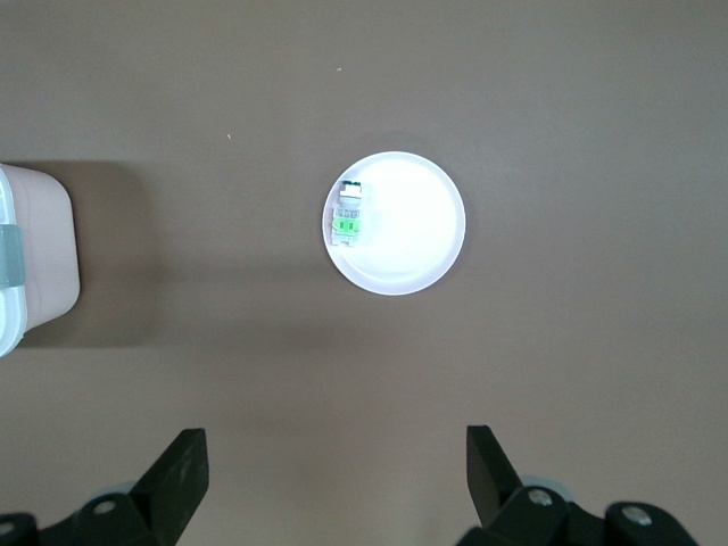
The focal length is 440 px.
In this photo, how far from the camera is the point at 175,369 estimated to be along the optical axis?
62.4cm

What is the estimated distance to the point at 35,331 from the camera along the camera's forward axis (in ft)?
2.036

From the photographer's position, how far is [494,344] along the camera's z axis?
609mm

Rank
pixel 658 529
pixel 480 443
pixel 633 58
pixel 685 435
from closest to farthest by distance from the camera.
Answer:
pixel 658 529
pixel 480 443
pixel 633 58
pixel 685 435

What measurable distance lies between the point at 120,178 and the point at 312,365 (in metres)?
0.365

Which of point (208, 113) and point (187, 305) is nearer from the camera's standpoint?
point (208, 113)

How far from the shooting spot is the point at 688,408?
2.022ft

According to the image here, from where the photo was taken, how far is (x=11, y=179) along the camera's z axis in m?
0.466

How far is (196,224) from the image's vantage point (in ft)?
1.952

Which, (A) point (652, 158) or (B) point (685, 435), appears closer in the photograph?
(A) point (652, 158)

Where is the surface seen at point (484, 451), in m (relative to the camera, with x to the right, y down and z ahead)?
(0.034, 0.052, 0.128)

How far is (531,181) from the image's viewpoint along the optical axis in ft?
1.895

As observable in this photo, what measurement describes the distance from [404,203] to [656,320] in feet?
1.257

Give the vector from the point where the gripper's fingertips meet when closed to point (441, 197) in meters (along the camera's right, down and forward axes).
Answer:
(0.110, -0.161, 0.415)

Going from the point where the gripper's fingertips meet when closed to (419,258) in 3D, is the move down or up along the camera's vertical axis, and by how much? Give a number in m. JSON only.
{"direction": "up", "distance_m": 0.081}

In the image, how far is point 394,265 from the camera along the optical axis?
23.39 inches

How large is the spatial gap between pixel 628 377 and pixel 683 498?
8.15 inches

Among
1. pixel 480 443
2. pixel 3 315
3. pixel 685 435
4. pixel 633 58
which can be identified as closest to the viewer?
pixel 480 443

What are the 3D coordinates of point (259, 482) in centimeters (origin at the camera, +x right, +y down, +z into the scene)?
(-15.8, 30.7, 64.6)

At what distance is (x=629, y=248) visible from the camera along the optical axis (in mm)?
587

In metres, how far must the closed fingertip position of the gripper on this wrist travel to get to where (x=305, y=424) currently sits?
0.499

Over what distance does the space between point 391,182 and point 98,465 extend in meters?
0.595

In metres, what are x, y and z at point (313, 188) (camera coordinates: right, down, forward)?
(-0.071, -0.115, 0.585)

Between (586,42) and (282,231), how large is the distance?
1.506 feet

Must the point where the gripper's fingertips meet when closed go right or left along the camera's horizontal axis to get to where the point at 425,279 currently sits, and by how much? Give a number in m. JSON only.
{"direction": "right", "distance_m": 0.090}

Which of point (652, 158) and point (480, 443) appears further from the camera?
point (652, 158)

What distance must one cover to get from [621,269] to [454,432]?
0.323 meters
